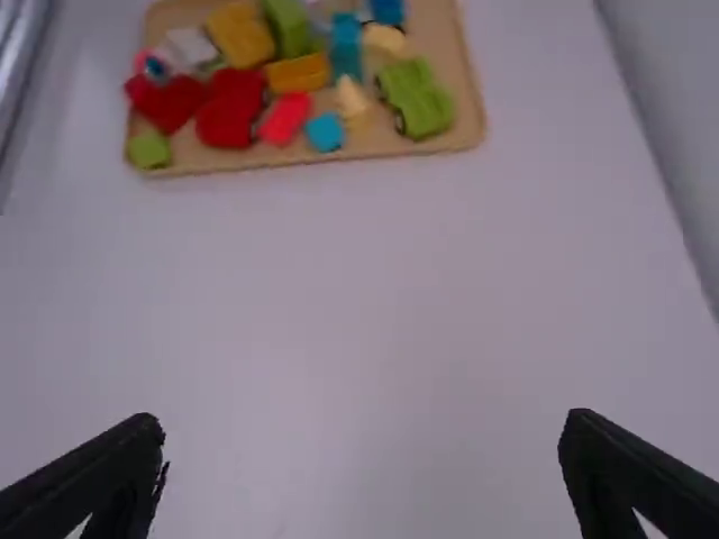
<question>For the gripper to line up with the green car @ (x=422, y=106), what vertical move in the end effector's frame is needed?</question>
<answer>About 0.032 metres up.</answer>
<question>How far does the arm still need to advance before the fingertips are even with the red car @ (x=290, y=112)?</question>
<answer>0.417 metres from the fingertips.</answer>
<question>What lateral offset separates the green car @ (x=422, y=106) from the gripper's fingertips?</question>
<answer>0.060 metres to the right.</answer>
<question>At what distance from the camera does the green car @ (x=422, y=106) appear?</question>
<answer>The depth is 0.447 metres.</answer>
<question>The gripper needs to line up with the red car @ (x=290, y=112); what side-to-side move does that take?</question>
<answer>Estimate: 0.076 metres to the left.</answer>
